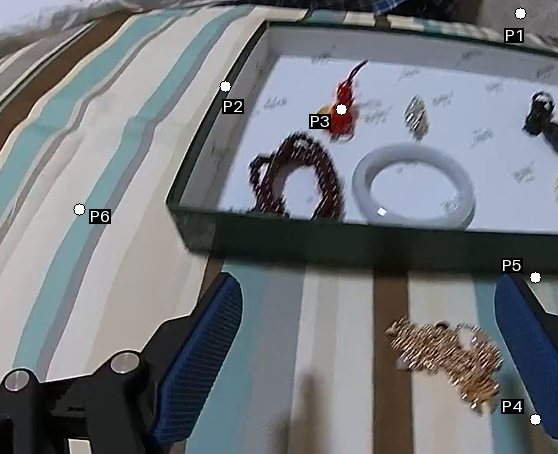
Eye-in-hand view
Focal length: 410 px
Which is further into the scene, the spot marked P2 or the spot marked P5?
spot marked P2
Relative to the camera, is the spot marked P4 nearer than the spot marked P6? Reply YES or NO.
YES
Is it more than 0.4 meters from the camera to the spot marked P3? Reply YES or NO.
NO
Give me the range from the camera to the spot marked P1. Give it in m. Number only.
0.783
